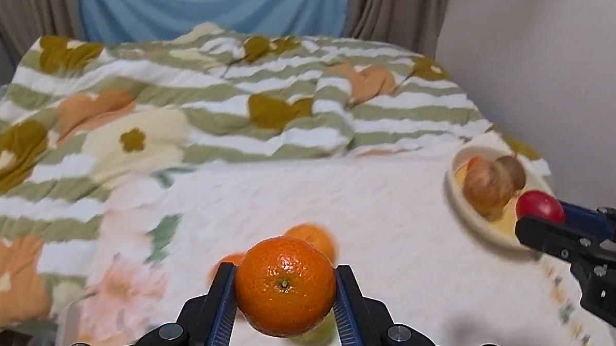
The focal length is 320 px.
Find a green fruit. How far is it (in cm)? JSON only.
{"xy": [321, 335], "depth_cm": 25.2}
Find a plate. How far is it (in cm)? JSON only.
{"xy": [505, 223], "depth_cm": 36.8}
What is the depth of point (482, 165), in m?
0.353
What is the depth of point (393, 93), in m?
0.967
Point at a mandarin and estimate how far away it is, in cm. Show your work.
Position in the image: (283, 282)
Opposite edges: (235, 287), (335, 287)
Apparent span = 335 - 235 = 100 px
Real span ≈ 3.4 cm
Depth = focal length · real span / apparent span = 320 · 3.4 / 100 = 10.9 cm
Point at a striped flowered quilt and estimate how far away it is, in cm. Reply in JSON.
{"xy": [114, 107], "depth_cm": 78.8}
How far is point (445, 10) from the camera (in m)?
1.172
